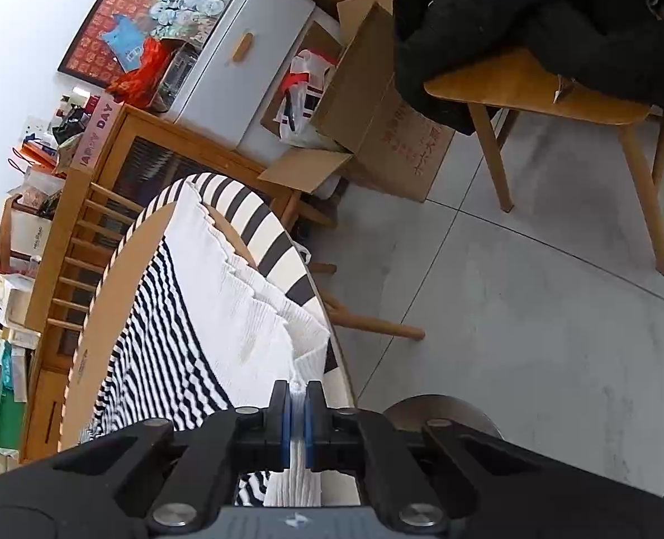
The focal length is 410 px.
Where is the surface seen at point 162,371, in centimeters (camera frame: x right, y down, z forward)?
(-14.5, 8.7, 33.4)

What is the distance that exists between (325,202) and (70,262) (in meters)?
0.82

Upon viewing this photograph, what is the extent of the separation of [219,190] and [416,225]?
843 mm

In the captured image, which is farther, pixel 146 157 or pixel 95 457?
pixel 146 157

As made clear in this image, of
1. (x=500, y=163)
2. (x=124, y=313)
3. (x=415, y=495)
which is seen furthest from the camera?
(x=500, y=163)

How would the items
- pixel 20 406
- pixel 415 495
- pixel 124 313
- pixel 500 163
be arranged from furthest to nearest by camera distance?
pixel 20 406, pixel 500 163, pixel 124 313, pixel 415 495

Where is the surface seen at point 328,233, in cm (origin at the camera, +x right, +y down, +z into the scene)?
(-1.2, -12.1, 139.8)

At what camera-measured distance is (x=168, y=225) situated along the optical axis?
0.44m

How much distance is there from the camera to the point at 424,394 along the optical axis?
0.96 meters

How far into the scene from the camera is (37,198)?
966mm

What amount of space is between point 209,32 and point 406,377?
1.07 metres

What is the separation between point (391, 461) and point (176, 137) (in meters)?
1.12

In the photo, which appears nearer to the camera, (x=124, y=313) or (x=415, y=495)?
(x=415, y=495)

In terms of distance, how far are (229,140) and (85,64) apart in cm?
60.3

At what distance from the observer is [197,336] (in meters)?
0.30

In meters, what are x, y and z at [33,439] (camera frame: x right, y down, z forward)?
(-0.953, 0.540, 1.010)

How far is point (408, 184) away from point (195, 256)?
0.83 metres

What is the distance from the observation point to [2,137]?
101.4cm

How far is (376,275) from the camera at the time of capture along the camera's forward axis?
3.905ft

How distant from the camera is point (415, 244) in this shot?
1.12 m

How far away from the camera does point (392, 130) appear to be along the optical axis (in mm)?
997

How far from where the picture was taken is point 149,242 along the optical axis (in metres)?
0.50
